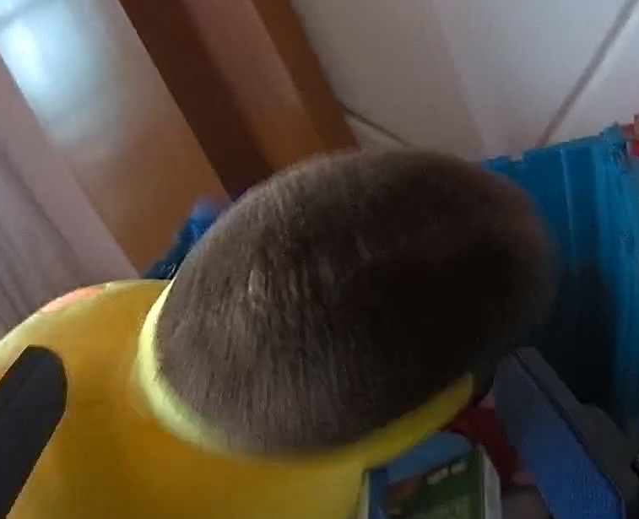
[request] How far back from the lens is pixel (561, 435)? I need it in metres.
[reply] 0.090 metres
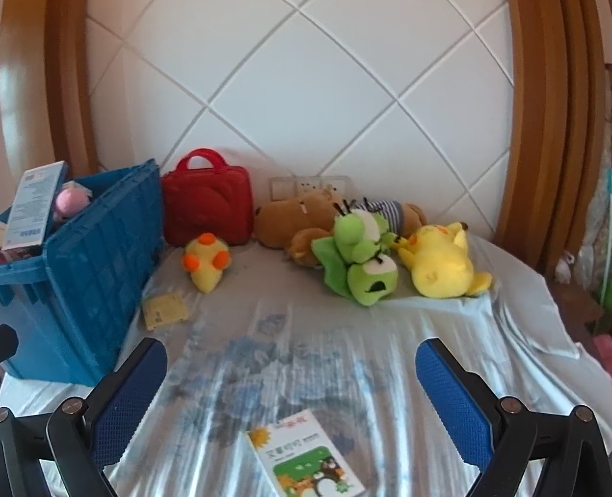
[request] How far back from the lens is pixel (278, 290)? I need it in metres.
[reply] 0.720 metres
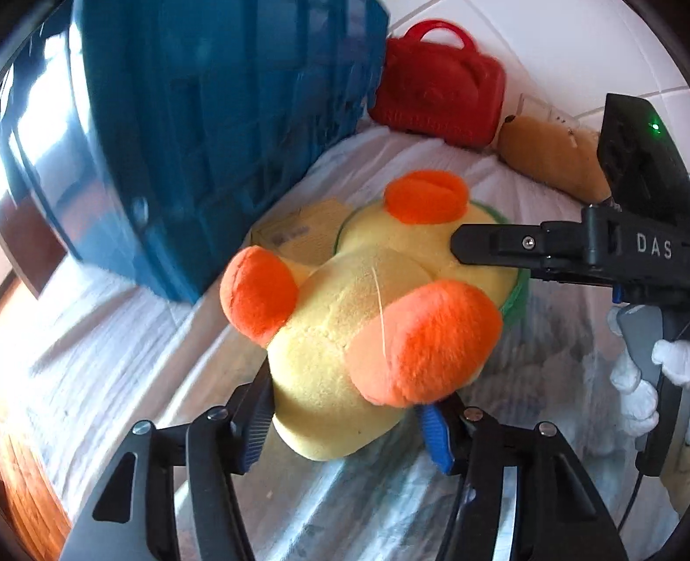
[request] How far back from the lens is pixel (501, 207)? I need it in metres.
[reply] 0.357 metres
